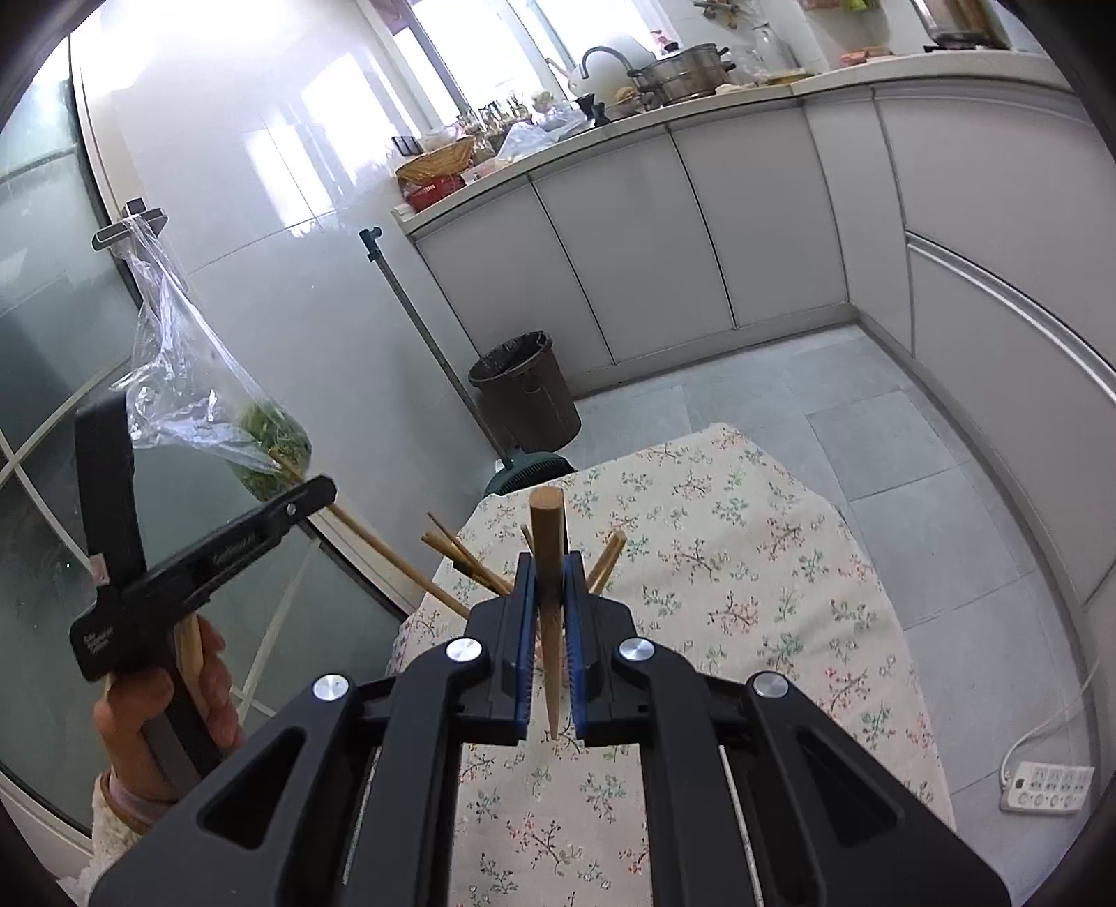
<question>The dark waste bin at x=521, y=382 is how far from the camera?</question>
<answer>Maybe 111.9 cm.</answer>
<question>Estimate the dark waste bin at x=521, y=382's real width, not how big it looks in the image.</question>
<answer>Best guess: 21.9 cm.</answer>
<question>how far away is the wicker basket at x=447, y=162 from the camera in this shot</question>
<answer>Roughly 105.0 cm.</answer>
